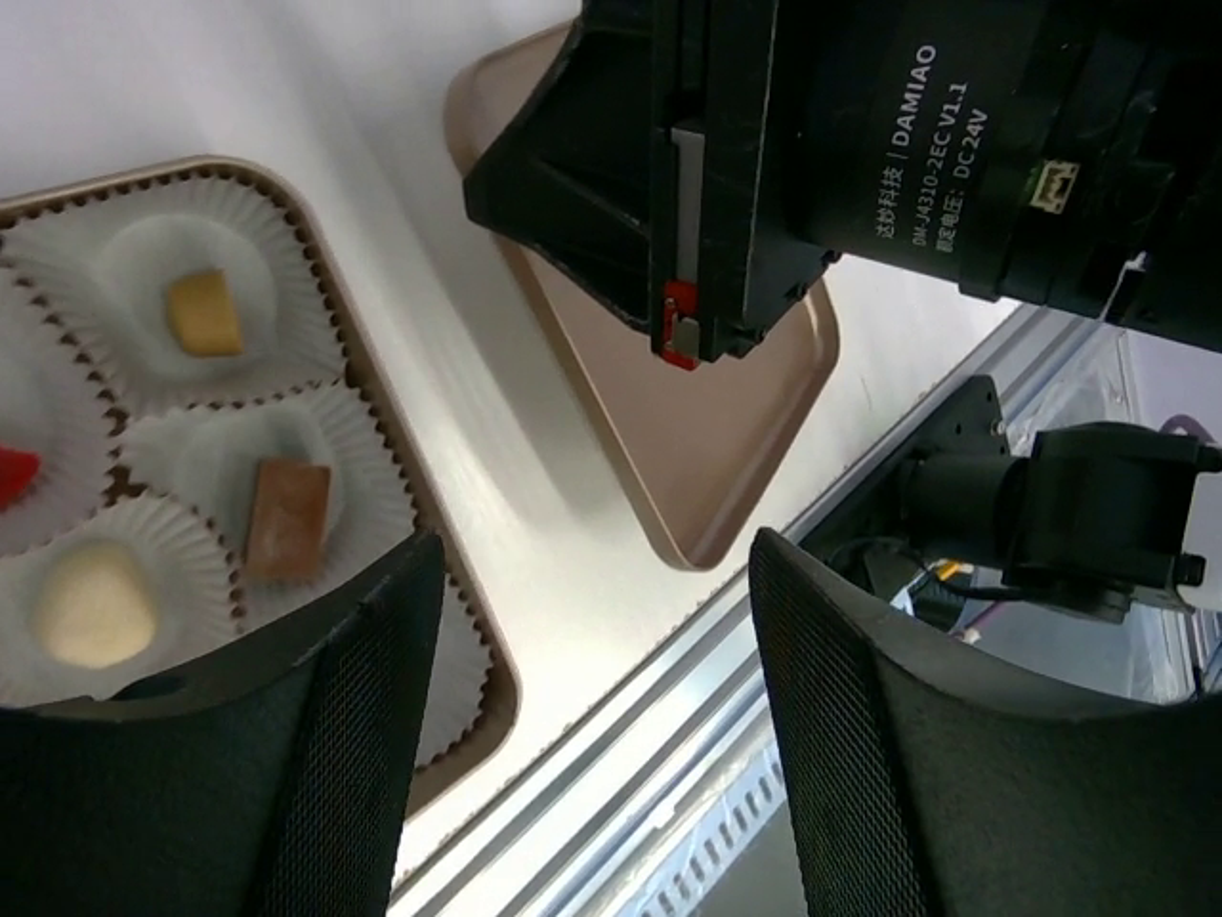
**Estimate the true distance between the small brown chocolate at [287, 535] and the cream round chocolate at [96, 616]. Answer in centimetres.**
The distance is about 5.2 centimetres.

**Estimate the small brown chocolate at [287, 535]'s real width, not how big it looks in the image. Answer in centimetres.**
About 2.0 centimetres across.

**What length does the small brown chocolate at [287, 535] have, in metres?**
Around 0.036 metres, longest side.

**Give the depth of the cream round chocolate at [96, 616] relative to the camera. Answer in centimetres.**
Close to 20.0 centimetres.

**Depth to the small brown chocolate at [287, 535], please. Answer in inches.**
I'd estimate 9.0 inches.

